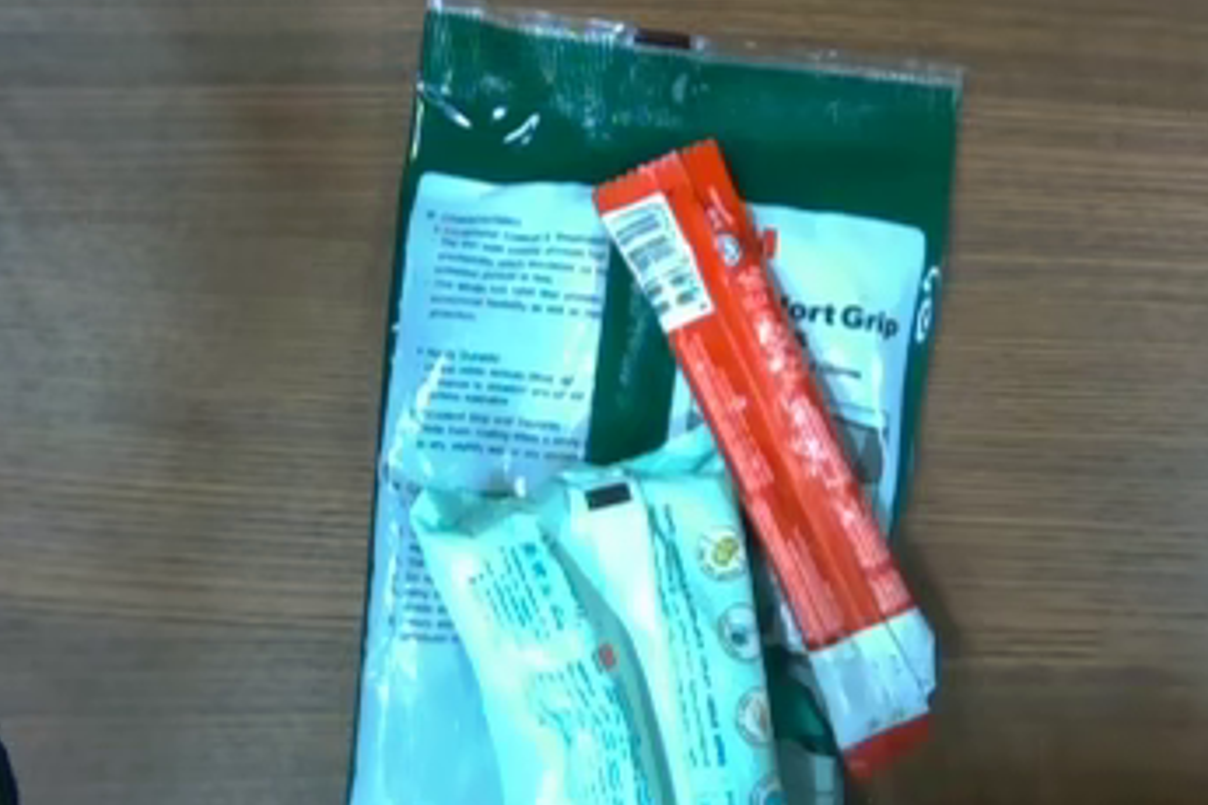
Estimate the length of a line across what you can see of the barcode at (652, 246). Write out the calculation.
Actual span ≈ 3.1 cm
Edge pixels: (631, 203), (689, 319)
Span in the image = √((689 − 631)² + (319 − 203)²) = 130 px
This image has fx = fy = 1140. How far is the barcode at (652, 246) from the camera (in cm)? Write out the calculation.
Distance from the camera = focal length × actual span / span in the image = 1140 × 3.1 / 130 = 27.2 cm
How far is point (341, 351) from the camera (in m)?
0.293
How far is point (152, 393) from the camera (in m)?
0.290
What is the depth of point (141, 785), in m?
0.286
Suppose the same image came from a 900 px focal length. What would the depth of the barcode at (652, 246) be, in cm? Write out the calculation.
Distance from the camera = focal length × actual span / span in the image = 900 × 3.1 / 130 = 21.5 cm
